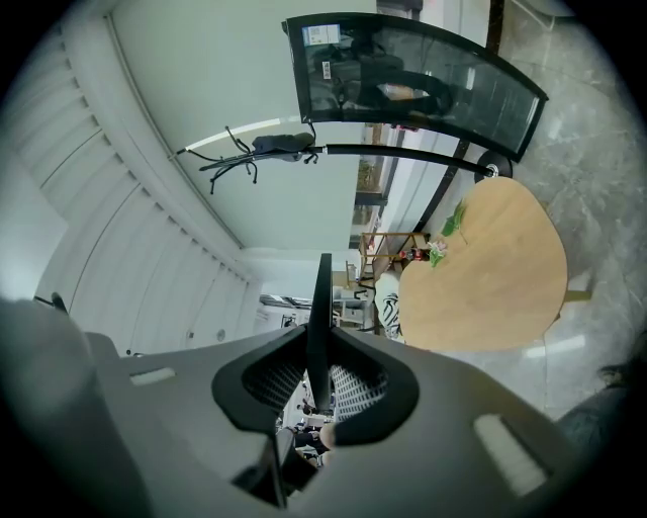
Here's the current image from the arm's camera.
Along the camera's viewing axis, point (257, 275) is 10.1 feet out.
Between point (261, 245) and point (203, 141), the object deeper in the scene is point (261, 245).
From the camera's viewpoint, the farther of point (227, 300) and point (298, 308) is point (298, 308).
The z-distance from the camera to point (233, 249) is 7.8 feet.
